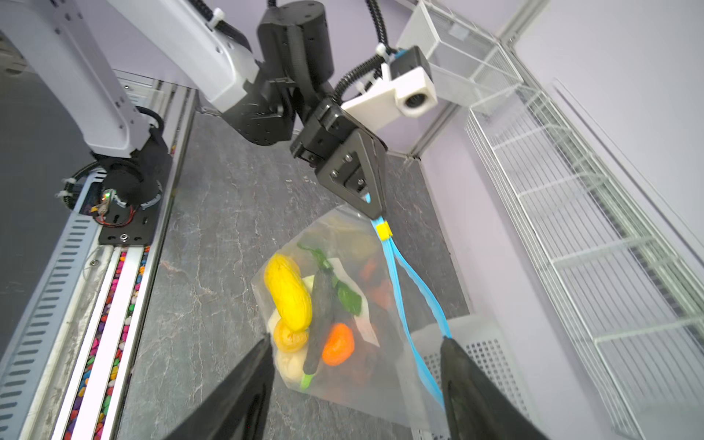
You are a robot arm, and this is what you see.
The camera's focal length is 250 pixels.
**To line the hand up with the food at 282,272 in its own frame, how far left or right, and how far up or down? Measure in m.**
Shift 0.101 m to the left and 0.142 m down.

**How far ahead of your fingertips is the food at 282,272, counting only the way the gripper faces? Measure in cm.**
Roughly 21.5 cm ahead of the tips.

